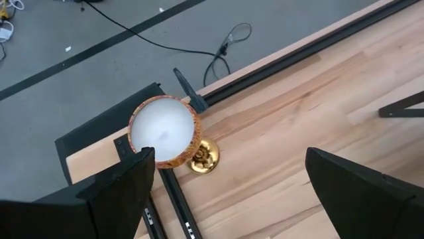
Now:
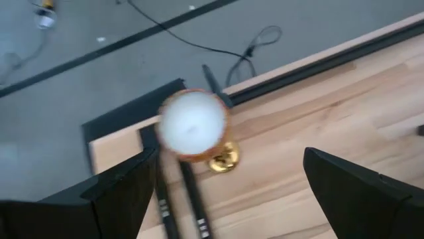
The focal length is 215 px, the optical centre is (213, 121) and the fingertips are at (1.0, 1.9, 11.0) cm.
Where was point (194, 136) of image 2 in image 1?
[166, 142]
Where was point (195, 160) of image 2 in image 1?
[170, 166]
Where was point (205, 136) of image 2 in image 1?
[177, 141]
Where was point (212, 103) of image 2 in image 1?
[181, 108]
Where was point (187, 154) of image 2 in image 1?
[160, 161]
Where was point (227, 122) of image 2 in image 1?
[196, 125]
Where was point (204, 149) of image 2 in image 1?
[178, 154]
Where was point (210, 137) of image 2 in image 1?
[182, 141]
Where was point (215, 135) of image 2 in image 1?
[188, 138]
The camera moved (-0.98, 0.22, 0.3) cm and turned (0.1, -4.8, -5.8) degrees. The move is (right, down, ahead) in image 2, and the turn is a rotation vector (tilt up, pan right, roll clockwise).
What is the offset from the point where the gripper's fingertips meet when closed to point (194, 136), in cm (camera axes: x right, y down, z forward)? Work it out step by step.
Match in image 1: (166, 142)
Lens distortion: small
Without the rotation = (166, 142) rotated by (-0.1, 4.8, 5.8) degrees = (183, 138)
Parallax in x = 183 - 194 = -11 px
Pixels from centre = 183 - 213 = -30 px
Depth = (focal length * move right - pixels from centre * move ahead) / parallax = (215 * (-0.98) - (-30) * 0.3) / (-11) = (-210.7 - (-9)) / (-11) = -201.7 / (-11) = 18.3 cm
Right of the camera = (x - centre x) * depth / focal length = (194 - 213) * 18.3 / 215 = -1.6 cm
Down from the camera = (y - centre y) * depth / focal length = (136 - 121) * 18.3 / 215 = 1.3 cm
Offset = (right, down, depth) - fingertips = (-1.6, 1.3, 18.3) - (1.0, 1.9, 11.0) = (-2.6, -0.6, 7.3) cm
Between the fingers? no
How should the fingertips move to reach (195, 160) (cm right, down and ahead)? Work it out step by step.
Match in image 1: (170, 166)
Lens distortion: small
Without the rotation = (170, 166) rotated by (-0.1, 4.8, 5.8) degrees = (184, 162)
Parallax in x = 184 - 195 = -11 px
Pixels from centre = 184 - 213 = -29 px
Depth = (focal length * move right - pixels from centre * move ahead) / parallax = (215 * (-0.98) - (-29) * 0.3) / (-11) = (-210.7 - (-8.7)) / (-11) = -202 / (-11) = 18.4 cm
Right of the camera = (x - centre x) * depth / focal length = (195 - 213) * 18.4 / 215 = -1.5 cm
Down from the camera = (y - centre y) * depth / focal length = (160 - 121) * 18.4 / 215 = 3.3 cm
Offset = (right, down, depth) - fingertips = (-1.5, 3.3, 18.4) - (1.0, 1.9, 11.0) = (-2.5, 1.4, 7.4) cm
Between the fingers? no
